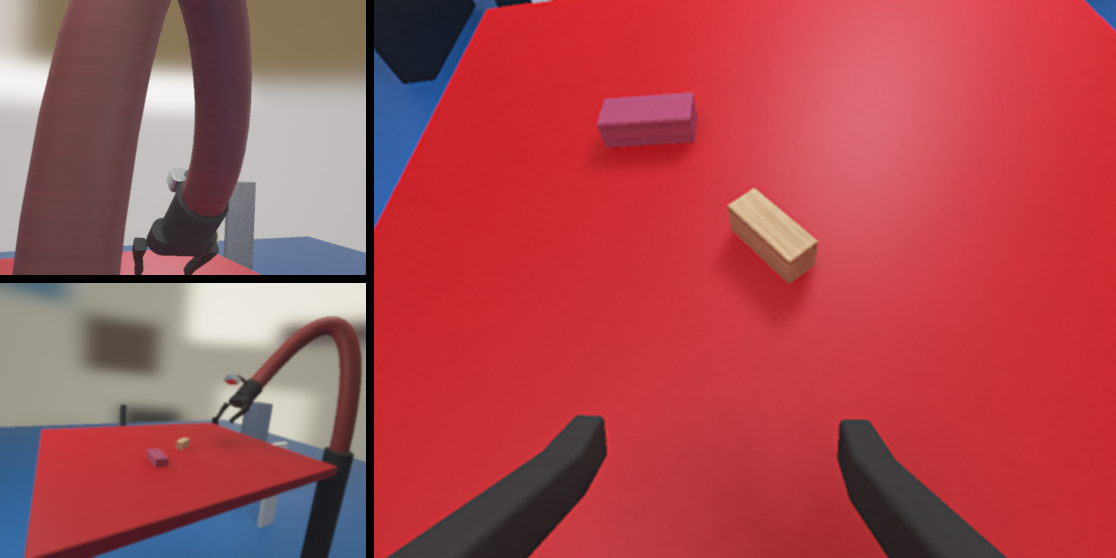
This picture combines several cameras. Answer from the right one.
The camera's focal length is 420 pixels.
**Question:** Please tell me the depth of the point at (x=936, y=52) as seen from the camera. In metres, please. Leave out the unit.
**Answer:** 0.382

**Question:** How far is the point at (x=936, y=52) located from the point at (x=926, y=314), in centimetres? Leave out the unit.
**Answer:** 27.2

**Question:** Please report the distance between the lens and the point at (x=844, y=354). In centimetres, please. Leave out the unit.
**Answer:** 23.6

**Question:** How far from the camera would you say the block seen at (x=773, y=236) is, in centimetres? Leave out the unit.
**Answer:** 25.3

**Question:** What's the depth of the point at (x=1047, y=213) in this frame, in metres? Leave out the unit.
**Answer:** 0.278

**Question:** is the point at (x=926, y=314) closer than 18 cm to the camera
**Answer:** No

